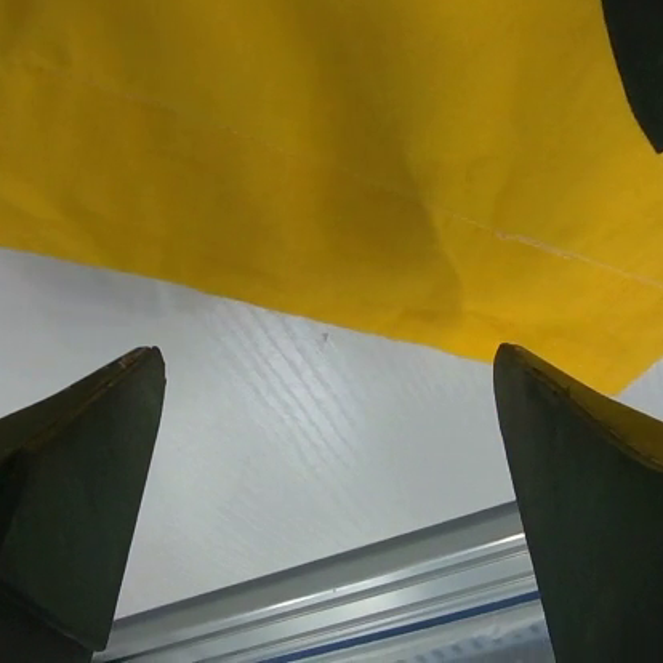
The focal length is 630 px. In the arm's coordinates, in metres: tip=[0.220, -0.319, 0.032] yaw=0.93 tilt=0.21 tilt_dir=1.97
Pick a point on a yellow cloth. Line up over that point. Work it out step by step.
Yellow cloth: pixel (340, 109)
Where the gripper would land: (319, 314)
Error right in the image ≈ 0.006 m
Error up in the image ≈ 0.058 m
Image right, in the arm's axes = (cos(yaw), sin(yaw)) = (cos(0.93), sin(0.93)) = (0.598, 0.802)
Image up, in the arm's axes = (-sin(yaw), cos(yaw)) = (-0.802, 0.598)
Move = error right × image right + error up × image up = 0.006 × (0.598, 0.802) + 0.058 × (-0.802, 0.598) = (-0.043, 0.039) m
Target = tip + move = (0.220, -0.319) + (-0.043, 0.039) = (0.177, -0.280) m
Distance to move = √((-0.043)² + 0.039²) = 0.058 m
Lined up before moving (within 0.02 m)? 0.058 ≥ 0.02, so no
